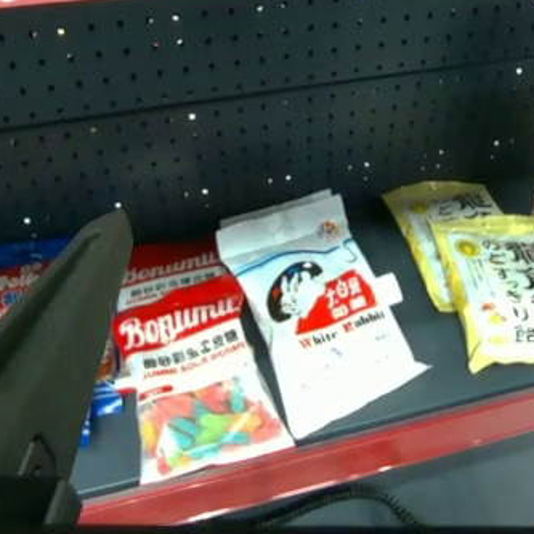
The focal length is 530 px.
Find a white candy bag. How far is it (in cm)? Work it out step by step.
Position in the image: (342, 358)
Endpoints: (266, 215), (362, 406)
Size in pixels = √((362 - 266)² + (406 - 215)²) = 214 px
True size ≈ 21.1 cm
Depth = focal length × true size / size in pixels = 530 × 21.1 / 214 = 52.3 cm
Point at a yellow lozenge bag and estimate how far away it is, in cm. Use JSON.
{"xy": [513, 326], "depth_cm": 50.6}
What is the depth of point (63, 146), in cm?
51.7
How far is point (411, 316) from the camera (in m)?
0.537
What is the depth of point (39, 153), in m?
0.515
